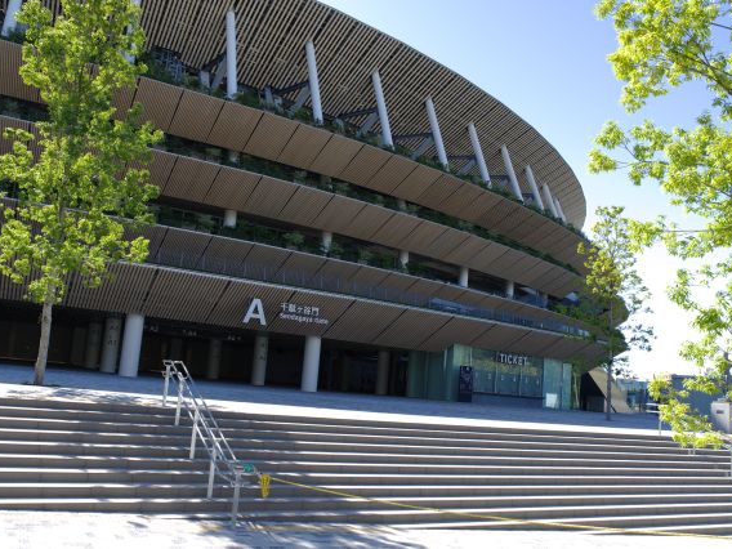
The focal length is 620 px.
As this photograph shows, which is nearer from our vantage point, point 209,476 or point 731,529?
point 209,476

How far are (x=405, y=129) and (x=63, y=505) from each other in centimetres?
3382

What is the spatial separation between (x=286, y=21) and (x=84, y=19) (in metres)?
16.8

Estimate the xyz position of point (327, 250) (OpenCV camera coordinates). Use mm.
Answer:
(-1809, -1133, 29633)

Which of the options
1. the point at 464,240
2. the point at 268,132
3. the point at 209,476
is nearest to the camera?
the point at 209,476

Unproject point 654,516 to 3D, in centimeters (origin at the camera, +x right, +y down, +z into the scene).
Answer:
(616, 517, 1347)

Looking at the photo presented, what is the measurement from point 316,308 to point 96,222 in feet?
43.6

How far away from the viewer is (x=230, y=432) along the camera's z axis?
1193 centimetres

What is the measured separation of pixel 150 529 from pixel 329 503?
125 inches

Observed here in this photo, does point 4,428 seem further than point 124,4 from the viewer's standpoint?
No

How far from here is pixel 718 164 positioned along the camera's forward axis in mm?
8799

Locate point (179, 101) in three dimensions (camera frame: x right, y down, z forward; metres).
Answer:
(-7.69, -7.15, 25.67)

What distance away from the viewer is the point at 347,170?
3108cm

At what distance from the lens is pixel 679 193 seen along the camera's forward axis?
9012 mm

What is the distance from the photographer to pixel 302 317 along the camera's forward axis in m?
27.4

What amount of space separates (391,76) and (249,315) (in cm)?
1746

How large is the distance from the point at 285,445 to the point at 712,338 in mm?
7560

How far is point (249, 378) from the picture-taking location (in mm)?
44010

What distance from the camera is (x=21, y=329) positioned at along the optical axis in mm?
38969

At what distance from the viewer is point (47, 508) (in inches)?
335

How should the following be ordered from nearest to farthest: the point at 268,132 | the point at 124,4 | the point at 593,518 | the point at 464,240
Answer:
the point at 593,518 < the point at 124,4 < the point at 268,132 < the point at 464,240

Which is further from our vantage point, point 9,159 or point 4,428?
point 9,159

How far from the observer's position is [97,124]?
610 inches
